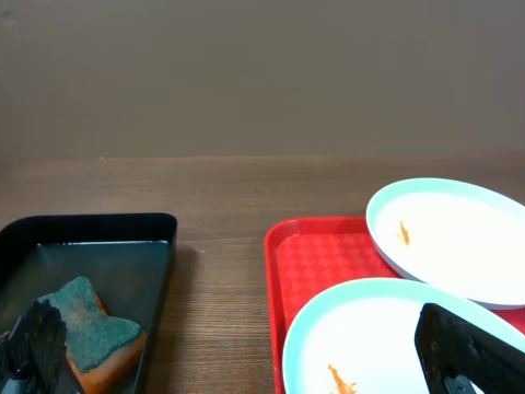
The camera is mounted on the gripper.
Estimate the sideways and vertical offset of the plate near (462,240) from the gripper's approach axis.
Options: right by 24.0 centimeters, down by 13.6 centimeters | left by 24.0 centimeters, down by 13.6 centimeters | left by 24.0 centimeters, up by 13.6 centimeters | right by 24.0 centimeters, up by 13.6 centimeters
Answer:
right by 24.0 centimeters, down by 13.6 centimeters
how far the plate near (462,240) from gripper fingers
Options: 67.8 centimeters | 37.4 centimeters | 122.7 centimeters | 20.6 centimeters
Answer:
37.4 centimeters
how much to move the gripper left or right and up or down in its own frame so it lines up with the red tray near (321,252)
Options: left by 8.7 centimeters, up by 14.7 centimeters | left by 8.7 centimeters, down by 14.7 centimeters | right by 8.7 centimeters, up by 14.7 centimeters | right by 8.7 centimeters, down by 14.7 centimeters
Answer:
right by 8.7 centimeters, down by 14.7 centimeters
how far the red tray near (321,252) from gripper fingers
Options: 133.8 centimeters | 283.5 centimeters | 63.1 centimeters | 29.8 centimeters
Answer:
29.8 centimeters
